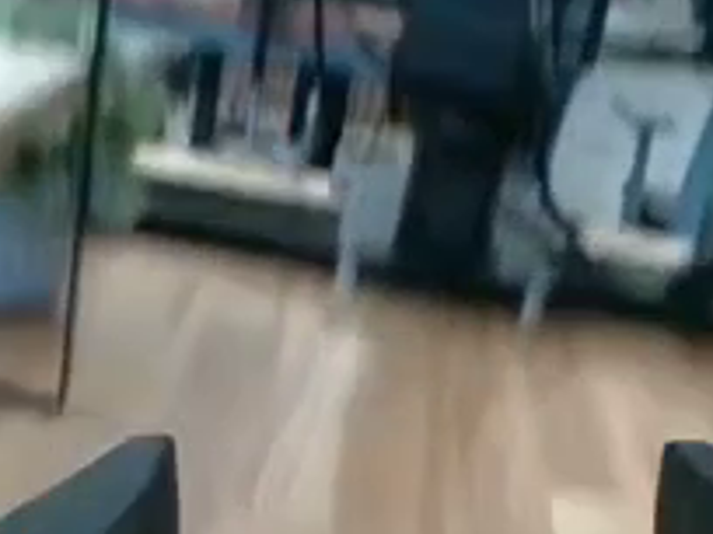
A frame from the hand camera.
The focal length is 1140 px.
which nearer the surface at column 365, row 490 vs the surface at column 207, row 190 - the surface at column 365, row 490
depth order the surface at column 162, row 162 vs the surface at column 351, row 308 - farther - the surface at column 162, row 162
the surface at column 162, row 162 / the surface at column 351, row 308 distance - 21.7 cm
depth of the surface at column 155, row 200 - 69.0 cm
